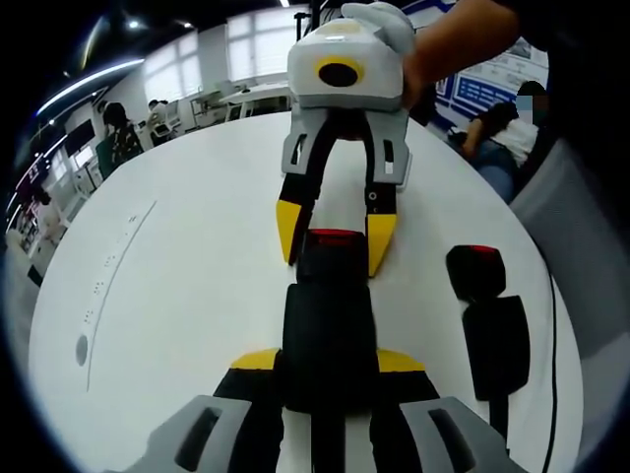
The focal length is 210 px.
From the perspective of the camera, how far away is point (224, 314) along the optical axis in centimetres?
14.0

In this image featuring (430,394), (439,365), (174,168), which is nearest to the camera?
(430,394)

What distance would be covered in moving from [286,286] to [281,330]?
0.036 meters

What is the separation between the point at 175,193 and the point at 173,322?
224 millimetres

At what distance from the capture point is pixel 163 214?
0.226 m

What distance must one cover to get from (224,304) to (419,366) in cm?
14.0

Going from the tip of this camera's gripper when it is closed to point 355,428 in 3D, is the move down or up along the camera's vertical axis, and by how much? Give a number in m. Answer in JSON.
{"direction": "down", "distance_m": 0.046}

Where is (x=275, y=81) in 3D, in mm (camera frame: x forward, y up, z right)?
(2576, 2937, -857)

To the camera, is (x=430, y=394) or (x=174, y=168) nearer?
(x=430, y=394)

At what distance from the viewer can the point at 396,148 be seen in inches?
5.25

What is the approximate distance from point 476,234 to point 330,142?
0.186 meters

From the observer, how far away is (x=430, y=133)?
0.427 meters

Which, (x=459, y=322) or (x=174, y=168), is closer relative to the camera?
(x=459, y=322)

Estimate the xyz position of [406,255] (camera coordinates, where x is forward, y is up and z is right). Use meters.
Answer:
(0.174, -0.002, 0.071)

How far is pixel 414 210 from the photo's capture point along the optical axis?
214 mm

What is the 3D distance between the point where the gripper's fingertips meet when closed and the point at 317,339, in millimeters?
24

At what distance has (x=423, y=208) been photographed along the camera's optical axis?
21.7 cm

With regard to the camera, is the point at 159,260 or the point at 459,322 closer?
the point at 459,322

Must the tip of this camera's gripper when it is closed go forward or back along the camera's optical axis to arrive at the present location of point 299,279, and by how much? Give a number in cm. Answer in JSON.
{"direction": "forward", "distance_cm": 2.4}

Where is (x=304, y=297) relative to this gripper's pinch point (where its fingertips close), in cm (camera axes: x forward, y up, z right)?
(0.8, 3.2, -1.6)

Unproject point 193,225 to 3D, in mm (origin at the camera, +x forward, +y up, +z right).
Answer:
(206, 33, -153)

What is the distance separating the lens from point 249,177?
0.263 meters

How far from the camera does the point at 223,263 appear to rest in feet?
0.562

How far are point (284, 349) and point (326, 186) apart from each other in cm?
19.3

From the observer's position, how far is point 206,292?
15.2 cm

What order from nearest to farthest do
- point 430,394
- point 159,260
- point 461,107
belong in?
1. point 430,394
2. point 159,260
3. point 461,107

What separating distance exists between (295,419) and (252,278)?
11.1 centimetres
